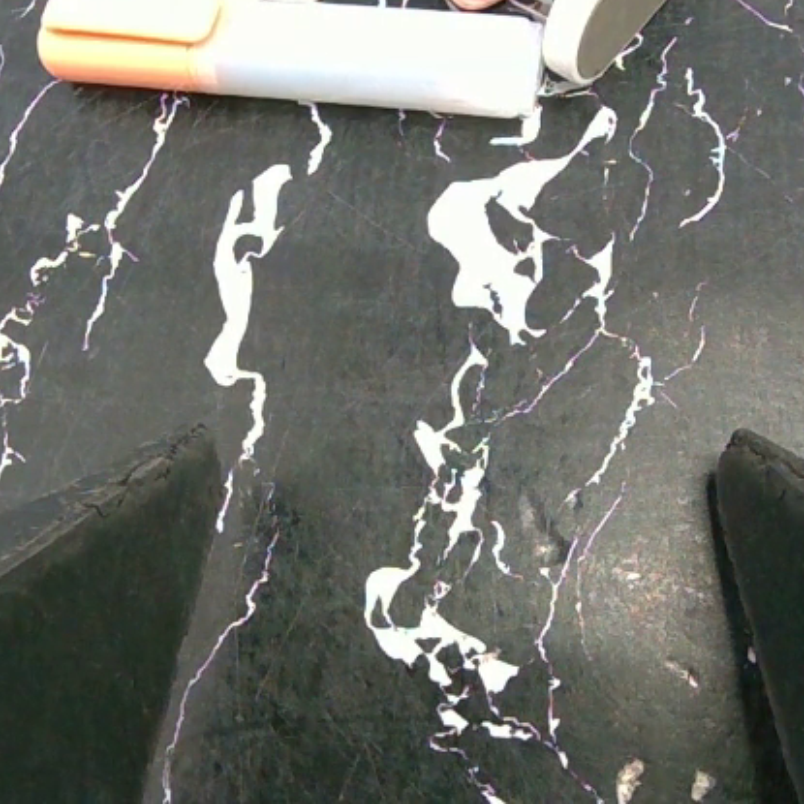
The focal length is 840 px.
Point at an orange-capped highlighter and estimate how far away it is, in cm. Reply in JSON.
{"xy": [150, 37], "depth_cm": 18.6}
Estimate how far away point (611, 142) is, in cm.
18.3
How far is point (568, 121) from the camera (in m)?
0.185
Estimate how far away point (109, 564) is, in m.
0.102
